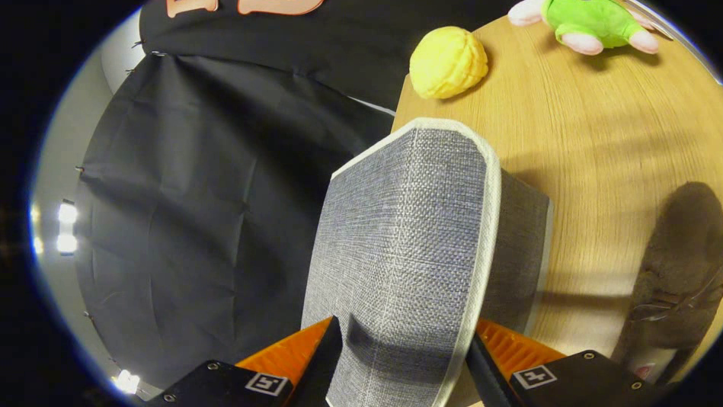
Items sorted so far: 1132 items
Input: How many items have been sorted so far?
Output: So far, 1132 items have been sorted.
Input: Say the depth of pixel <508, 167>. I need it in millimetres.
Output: Estimated at 279mm.
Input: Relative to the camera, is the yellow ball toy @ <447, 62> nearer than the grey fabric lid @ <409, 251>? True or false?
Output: False
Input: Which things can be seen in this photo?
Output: In view are a grey fabric box, a yellow lumpy object, a green and pink soft toy, a dark brown item, a wooden table, black sheeting and a gripper with orange fingers.
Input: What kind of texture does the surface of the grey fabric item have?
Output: It has a woven texture with fine, mottled threads.
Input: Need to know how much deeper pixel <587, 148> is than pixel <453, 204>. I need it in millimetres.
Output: 63mm behind.
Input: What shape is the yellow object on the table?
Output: It is roughly round, like a lumpy ball.
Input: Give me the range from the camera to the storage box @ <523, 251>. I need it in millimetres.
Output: Around 171mm.
